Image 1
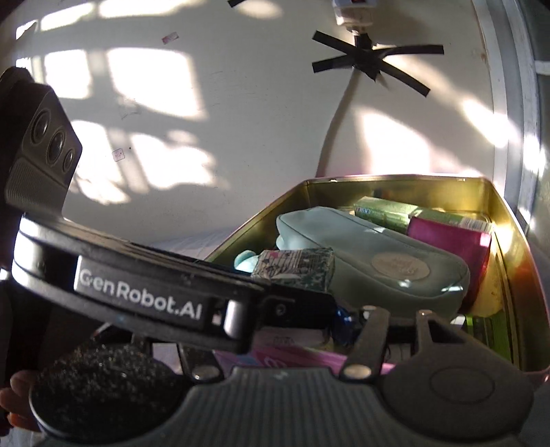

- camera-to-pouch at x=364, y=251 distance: 210 mm
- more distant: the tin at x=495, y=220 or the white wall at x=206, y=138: the white wall
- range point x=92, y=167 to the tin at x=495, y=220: 755 mm
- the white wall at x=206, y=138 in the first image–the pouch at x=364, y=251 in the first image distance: 338 mm
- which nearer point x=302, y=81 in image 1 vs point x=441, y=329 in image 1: point x=441, y=329 in image 1
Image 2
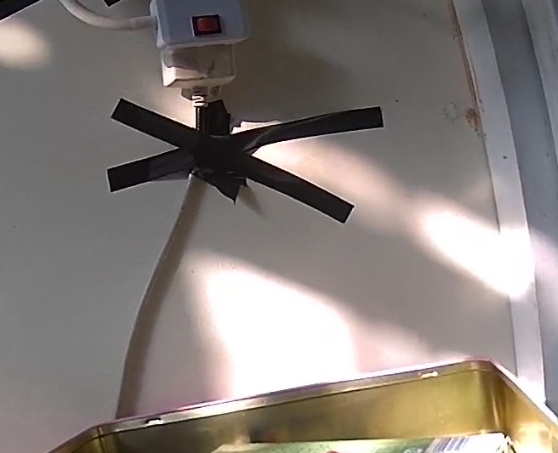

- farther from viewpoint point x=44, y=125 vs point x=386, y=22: point x=386, y=22
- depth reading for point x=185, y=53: 462 mm
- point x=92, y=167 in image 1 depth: 455 mm
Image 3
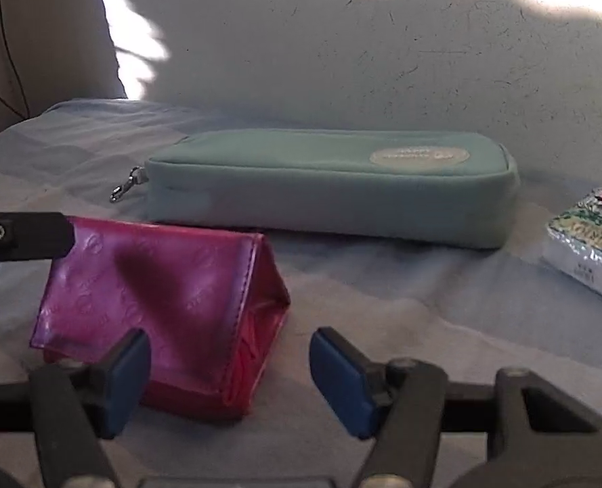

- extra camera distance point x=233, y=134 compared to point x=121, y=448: 150 mm
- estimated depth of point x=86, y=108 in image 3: 494 mm
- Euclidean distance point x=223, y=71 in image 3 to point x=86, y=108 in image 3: 172 mm
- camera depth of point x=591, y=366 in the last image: 184 mm
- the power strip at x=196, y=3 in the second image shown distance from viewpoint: 439 mm
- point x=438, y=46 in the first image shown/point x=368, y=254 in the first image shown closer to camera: point x=368, y=254 in the first image shown
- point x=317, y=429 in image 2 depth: 434 mm
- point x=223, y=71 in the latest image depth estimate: 434 mm
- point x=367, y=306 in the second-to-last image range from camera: 530 mm
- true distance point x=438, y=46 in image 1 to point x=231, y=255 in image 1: 464 mm
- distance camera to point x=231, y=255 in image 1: 285 mm
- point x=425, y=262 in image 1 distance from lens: 176 mm
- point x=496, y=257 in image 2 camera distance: 569 mm
